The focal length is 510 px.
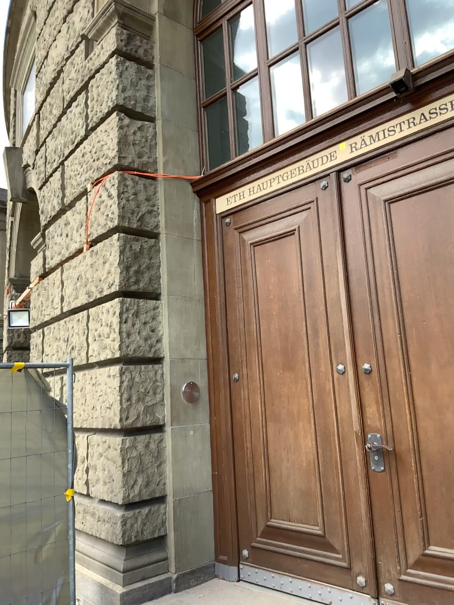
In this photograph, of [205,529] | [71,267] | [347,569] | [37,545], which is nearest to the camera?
[347,569]

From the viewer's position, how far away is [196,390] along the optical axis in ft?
13.3

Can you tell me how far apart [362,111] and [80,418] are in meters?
3.06

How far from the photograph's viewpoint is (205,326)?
13.7ft

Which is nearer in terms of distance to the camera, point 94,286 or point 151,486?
point 151,486

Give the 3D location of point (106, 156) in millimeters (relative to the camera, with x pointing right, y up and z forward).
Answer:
(-1022, 1219, 4254)

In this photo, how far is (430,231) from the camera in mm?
2928

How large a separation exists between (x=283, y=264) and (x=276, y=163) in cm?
77

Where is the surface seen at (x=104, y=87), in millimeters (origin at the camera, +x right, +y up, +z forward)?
(-1080, 1861, 4410)

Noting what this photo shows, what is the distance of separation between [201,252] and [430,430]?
7.52 feet

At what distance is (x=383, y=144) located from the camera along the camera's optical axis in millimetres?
3184

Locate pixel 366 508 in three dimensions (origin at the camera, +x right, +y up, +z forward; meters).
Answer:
(0.84, -1.26, 3.06)

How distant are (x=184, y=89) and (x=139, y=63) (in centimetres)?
46

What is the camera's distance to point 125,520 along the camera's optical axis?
3.53 m

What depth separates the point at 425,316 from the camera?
293cm

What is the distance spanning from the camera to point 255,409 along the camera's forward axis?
3.76m

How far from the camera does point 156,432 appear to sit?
3.81m

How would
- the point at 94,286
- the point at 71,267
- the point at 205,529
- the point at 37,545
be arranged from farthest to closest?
1. the point at 71,267
2. the point at 94,286
3. the point at 205,529
4. the point at 37,545

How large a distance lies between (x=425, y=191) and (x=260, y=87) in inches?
69.6

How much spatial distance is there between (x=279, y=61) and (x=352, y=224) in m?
1.57

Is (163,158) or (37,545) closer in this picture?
(37,545)

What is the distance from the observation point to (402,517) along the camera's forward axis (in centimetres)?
291
